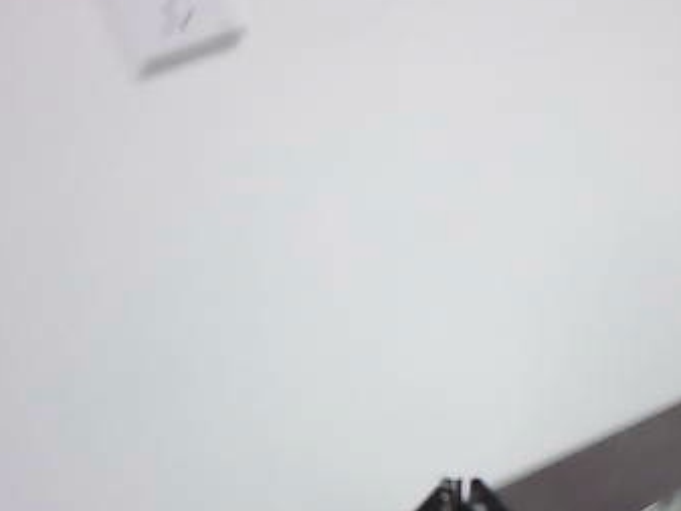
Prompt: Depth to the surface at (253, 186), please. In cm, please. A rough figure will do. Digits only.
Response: 80

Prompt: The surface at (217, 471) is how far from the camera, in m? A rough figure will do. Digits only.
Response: 0.82

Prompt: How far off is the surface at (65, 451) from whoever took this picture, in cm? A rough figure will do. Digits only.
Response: 80

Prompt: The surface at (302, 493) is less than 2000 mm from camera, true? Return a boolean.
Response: true

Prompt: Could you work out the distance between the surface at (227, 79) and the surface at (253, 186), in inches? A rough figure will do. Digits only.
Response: 4

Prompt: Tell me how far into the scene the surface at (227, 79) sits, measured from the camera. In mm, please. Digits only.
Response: 791

